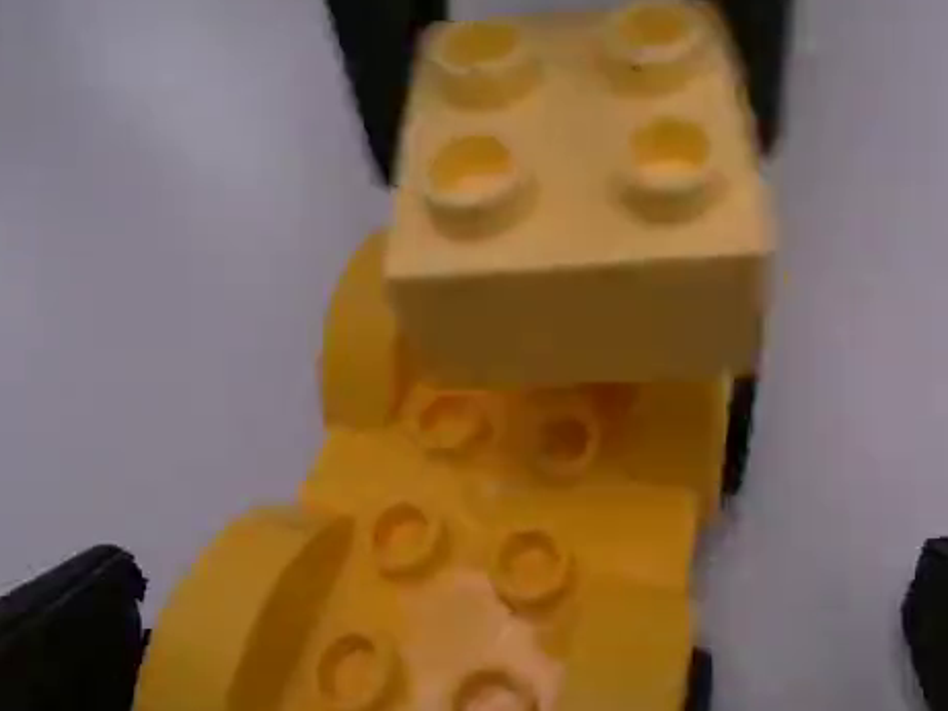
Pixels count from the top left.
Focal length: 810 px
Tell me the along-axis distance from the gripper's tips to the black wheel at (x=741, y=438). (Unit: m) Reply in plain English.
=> Only counting the approach direction, the black wheel at (x=741, y=438) is forward of the fingertip plane by 0.02 metres.
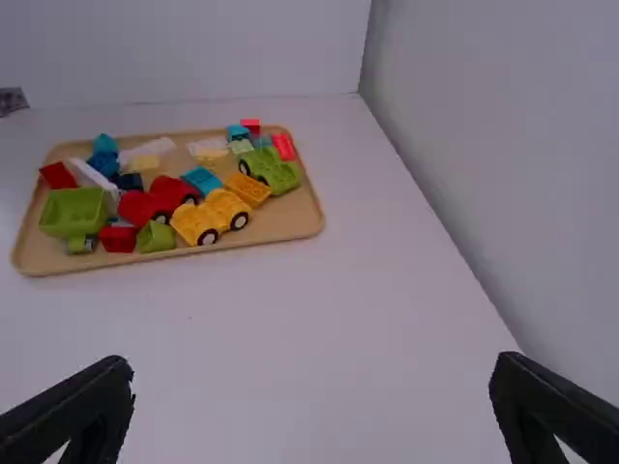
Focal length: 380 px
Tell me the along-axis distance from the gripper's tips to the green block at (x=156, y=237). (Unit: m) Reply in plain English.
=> Only counting the approach direction, the green block at (x=156, y=237) is forward of the fingertip plane by 0.33 metres.
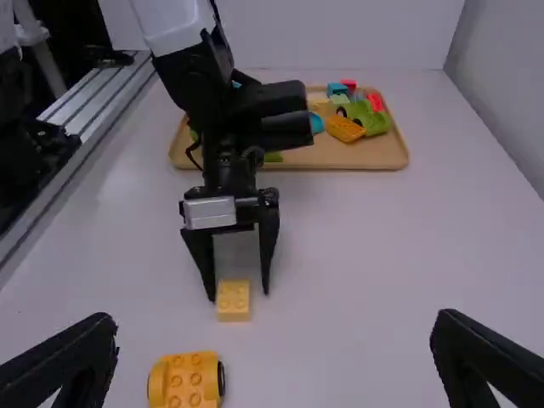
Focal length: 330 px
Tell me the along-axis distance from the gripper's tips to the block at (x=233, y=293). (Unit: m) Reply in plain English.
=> Only counting the approach direction, the block at (x=233, y=293) is forward of the fingertip plane by 0.19 metres.
